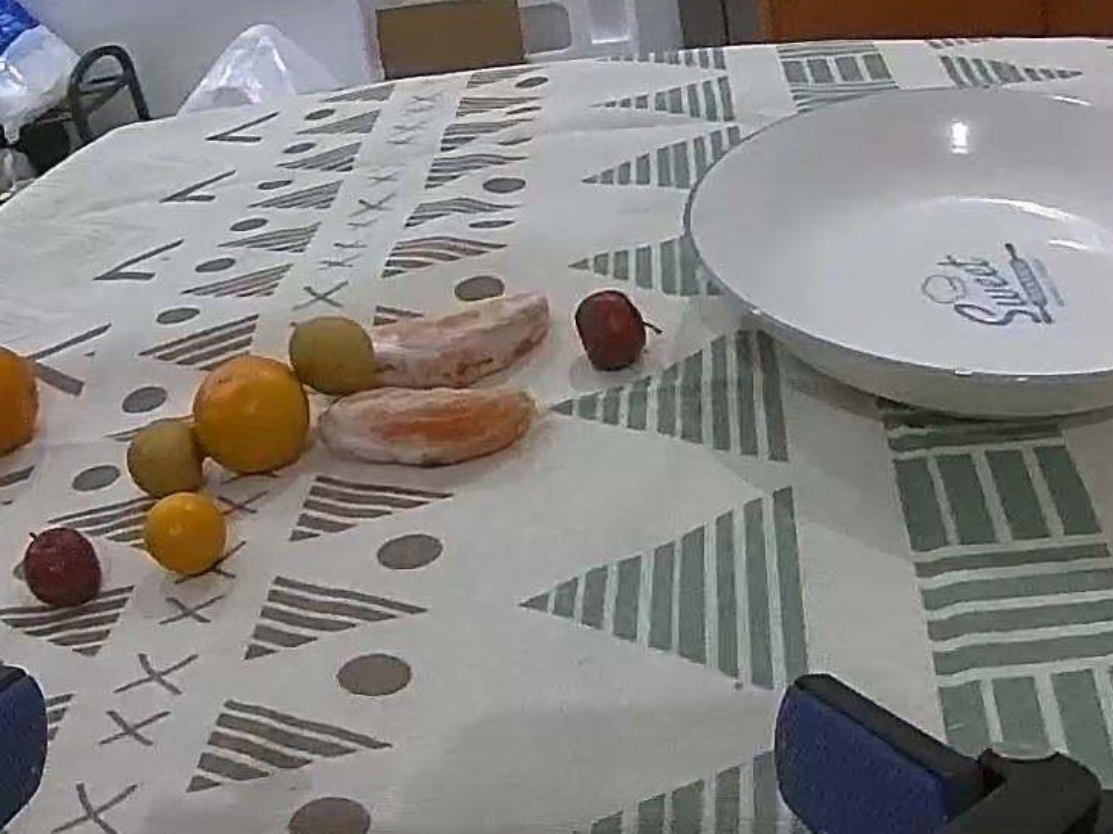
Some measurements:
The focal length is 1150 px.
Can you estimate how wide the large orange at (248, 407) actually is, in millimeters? It's about 39 millimeters across.
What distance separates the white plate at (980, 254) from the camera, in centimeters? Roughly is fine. Looks like 38 centimeters.
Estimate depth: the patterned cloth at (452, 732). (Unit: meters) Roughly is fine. 0.27 meters or so.
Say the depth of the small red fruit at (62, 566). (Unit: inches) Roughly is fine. It's 13 inches away.
